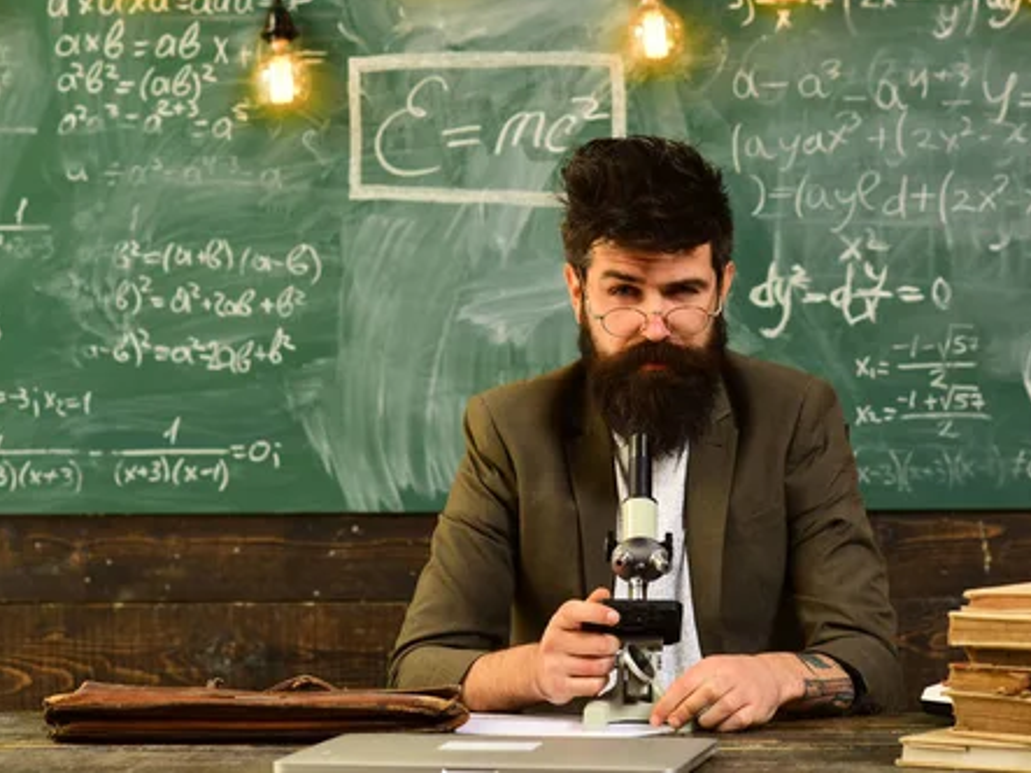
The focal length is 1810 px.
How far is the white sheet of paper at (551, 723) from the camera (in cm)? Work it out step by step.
Opposite edges: (463, 723), (669, 729)
Actual size ~ 26.8 cm
Apparent size = sqrt((669 - 463)**2 + (729 - 723)**2) = 206 px
Distance = focal length * actual size / apparent size = 1810 * 26.8 / 206 = 235.5 cm
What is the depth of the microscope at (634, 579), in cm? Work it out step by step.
Opposite edges: (641, 432), (595, 728)
Actual size ~ 39.1 cm
Apparent size = sqrt((641 - 595)**2 + (728 - 432)**2) = 300 px
Distance = focal length * actual size / apparent size = 1810 * 39.1 / 300 = 235.9 cm
